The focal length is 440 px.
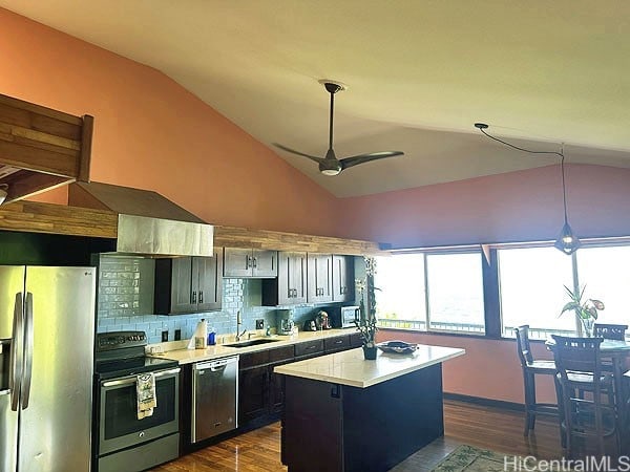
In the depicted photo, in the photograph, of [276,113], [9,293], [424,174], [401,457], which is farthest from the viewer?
[424,174]

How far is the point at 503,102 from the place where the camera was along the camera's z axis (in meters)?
3.01

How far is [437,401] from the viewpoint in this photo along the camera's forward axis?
4.55 m

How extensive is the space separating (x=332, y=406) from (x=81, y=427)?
1917 millimetres

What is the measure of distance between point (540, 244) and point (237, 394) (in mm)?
3926

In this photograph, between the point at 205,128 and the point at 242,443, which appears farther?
the point at 205,128

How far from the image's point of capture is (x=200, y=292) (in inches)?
183

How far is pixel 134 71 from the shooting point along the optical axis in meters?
4.60

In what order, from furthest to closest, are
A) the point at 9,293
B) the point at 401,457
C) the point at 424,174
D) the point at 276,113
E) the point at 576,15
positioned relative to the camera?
the point at 424,174, the point at 276,113, the point at 401,457, the point at 9,293, the point at 576,15

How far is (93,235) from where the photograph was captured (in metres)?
3.46

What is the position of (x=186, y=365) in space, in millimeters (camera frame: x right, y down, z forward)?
(-1213, 1223, 4191)

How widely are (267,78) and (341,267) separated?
3.36 metres

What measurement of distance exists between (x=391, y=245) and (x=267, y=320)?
2.16 meters

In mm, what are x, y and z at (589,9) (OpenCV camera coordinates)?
(1024, -844, 1657)

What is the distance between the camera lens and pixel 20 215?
9.94 feet

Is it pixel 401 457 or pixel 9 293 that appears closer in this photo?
pixel 9 293

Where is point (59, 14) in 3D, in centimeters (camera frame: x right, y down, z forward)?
(-209, -181, 362)

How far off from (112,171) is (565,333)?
17.7 ft

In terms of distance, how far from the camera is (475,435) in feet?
14.9

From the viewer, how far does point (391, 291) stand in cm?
684

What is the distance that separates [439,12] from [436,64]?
603mm

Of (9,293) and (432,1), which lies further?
(9,293)

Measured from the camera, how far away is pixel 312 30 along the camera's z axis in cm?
264
